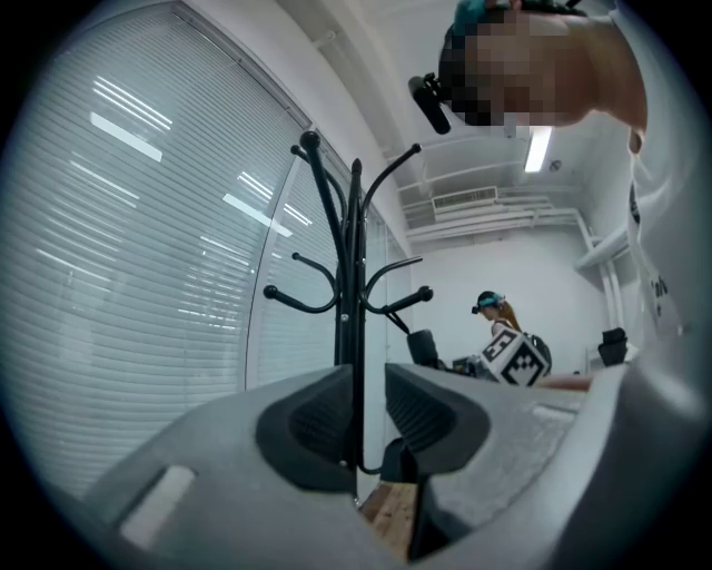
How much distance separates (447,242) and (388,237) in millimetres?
1603

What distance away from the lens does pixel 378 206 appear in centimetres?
170.7

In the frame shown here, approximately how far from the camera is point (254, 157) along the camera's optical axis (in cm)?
54.9

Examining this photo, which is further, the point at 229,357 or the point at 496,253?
the point at 496,253

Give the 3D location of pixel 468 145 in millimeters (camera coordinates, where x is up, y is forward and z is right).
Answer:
(1987, 1739, 1578)

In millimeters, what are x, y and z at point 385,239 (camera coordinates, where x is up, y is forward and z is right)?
(458, 1717, 279)

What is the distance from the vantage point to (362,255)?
0.330 m

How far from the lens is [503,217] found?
1998 mm

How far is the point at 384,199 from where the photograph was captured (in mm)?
1978

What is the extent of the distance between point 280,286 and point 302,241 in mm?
247

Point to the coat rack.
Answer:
(352, 257)

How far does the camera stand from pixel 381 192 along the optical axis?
74.83 inches

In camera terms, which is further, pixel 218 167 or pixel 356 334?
pixel 218 167

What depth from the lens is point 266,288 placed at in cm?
25.2

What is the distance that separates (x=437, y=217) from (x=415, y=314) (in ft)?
5.216

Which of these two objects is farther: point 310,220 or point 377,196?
point 377,196

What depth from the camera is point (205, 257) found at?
40.7cm

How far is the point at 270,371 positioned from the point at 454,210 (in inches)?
113.51
